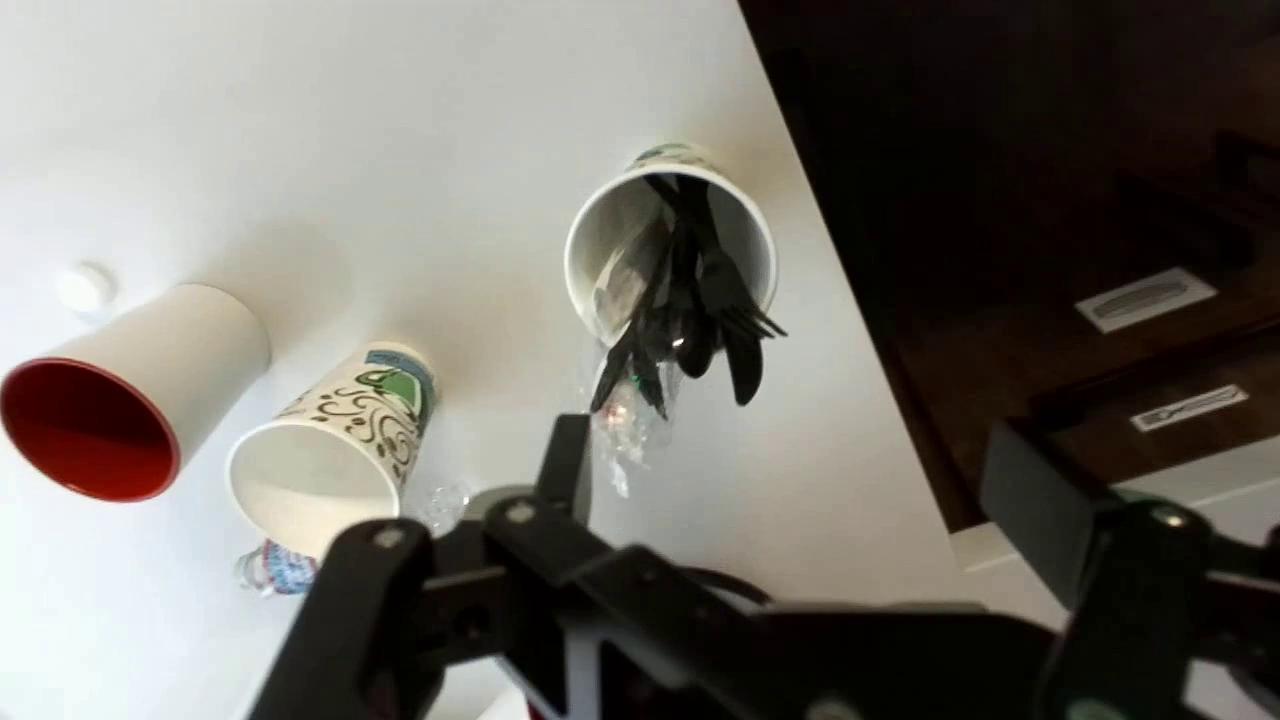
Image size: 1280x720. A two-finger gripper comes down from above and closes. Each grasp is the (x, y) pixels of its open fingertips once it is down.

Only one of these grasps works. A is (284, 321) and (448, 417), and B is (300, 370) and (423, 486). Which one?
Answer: B

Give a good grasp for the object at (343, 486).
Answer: [[269, 397], [419, 470]]

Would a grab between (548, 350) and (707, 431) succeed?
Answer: Yes

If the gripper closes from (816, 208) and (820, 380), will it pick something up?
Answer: No

